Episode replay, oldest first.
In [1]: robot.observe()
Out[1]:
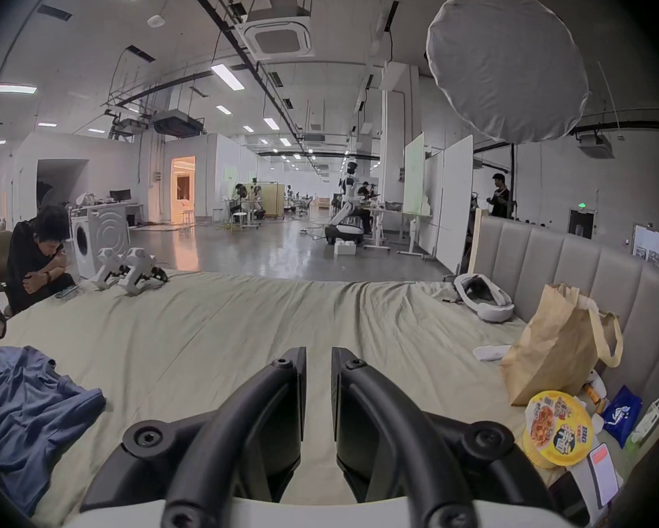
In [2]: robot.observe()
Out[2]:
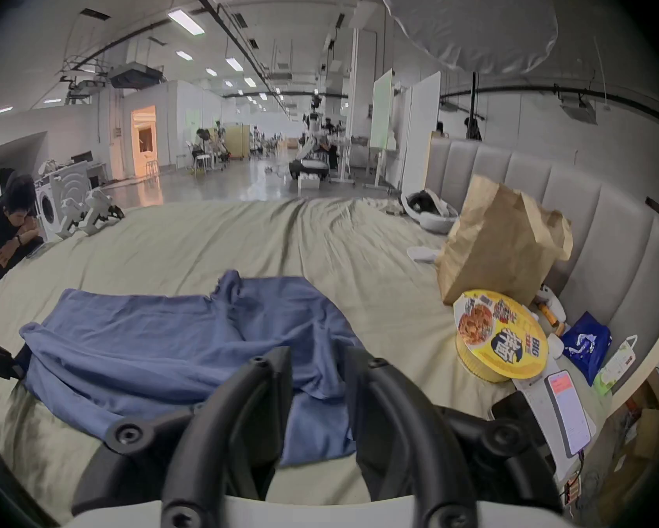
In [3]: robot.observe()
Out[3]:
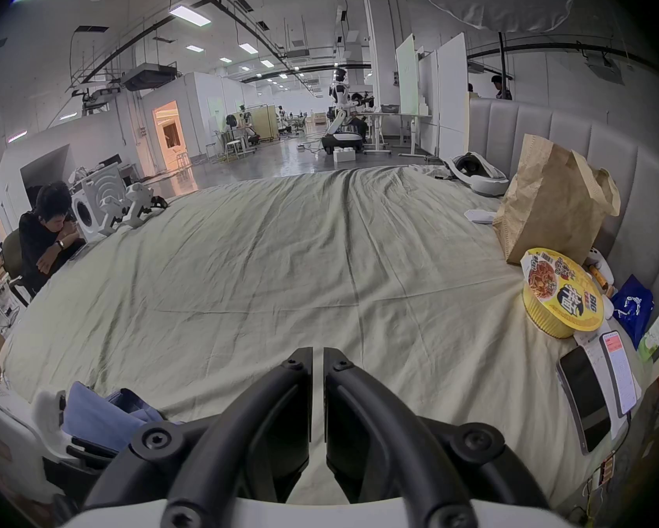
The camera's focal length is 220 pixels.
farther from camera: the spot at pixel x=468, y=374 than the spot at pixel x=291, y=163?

Nope

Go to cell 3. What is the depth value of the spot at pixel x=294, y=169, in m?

3.25 meters

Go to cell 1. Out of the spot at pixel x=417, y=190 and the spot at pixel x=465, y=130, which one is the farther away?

The spot at pixel x=465, y=130

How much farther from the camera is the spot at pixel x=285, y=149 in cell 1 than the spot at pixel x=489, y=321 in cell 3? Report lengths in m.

6.30 meters

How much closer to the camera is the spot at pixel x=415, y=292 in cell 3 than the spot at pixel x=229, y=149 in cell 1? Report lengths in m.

5.77 meters

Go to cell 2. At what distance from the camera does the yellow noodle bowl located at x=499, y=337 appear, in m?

0.26 meters

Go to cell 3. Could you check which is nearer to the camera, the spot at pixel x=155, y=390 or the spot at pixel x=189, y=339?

The spot at pixel x=155, y=390

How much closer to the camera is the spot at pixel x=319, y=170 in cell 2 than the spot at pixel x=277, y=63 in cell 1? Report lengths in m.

0.77 meters

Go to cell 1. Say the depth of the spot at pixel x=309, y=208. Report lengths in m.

6.63 meters

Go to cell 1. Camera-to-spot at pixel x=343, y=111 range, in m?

6.29 meters

